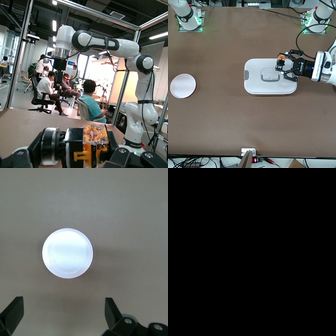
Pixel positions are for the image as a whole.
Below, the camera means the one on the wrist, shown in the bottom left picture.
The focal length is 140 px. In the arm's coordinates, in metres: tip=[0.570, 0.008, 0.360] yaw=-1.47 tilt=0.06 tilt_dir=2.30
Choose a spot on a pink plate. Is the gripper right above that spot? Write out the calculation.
Pink plate: at (67, 253)
Spot straight below the gripper: (75, 251)
Error right in the image ~ -0.028 m
Error up in the image ~ -0.005 m
Image right, in the arm's axes = (cos(yaw), sin(yaw)) = (cos(-1.47), sin(-1.47)) = (0.101, -0.995)
Image up, in the arm's axes = (-sin(yaw), cos(yaw)) = (0.995, 0.101)
Move = error right * image right + error up * image up = -0.028 * (0.101, -0.995) + (-0.005) * (0.995, 0.101) = (-0.008, 0.027) m
Goal = tip + move = (0.570, 0.008) + (-0.008, 0.027) = (0.562, 0.035) m
Length of the move = sqrt((-0.008)**2 + 0.027**2) = 0.028 m
Lined up (within 0.02 m)? 0.028 >= 0.02, so no
